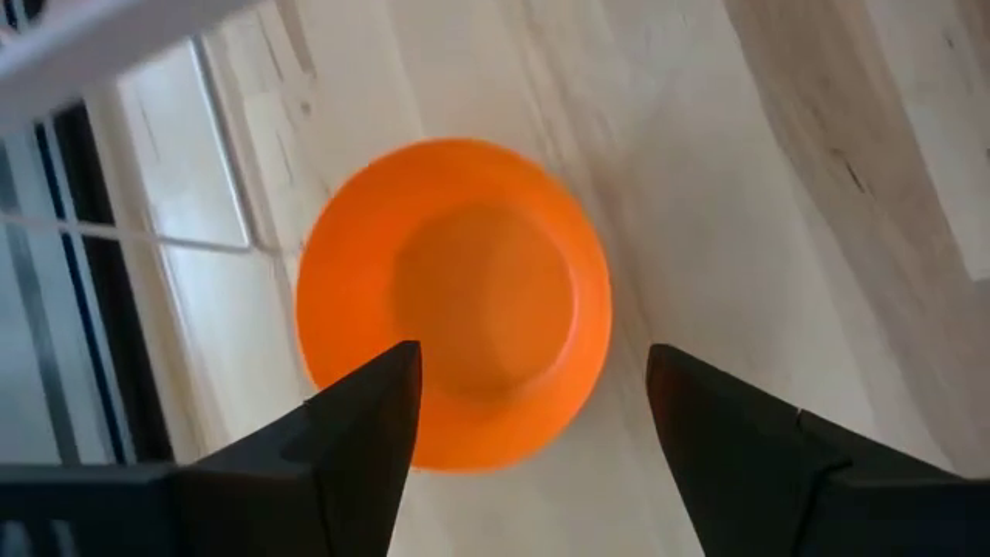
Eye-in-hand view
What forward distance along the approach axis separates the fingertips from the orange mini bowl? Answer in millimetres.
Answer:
106 millimeters
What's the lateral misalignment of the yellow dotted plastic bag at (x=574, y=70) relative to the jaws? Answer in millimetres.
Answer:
no yellow dotted plastic bag in view
